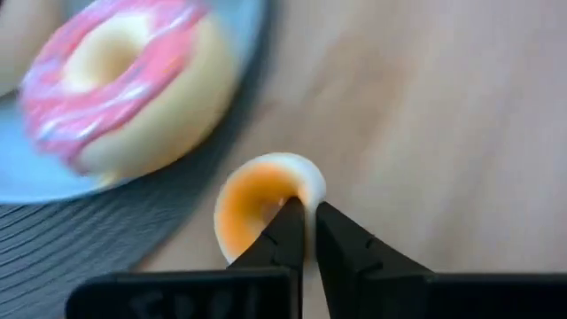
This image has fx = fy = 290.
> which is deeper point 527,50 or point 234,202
point 527,50
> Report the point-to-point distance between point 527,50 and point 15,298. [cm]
29.8 cm
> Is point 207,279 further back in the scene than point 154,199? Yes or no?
no
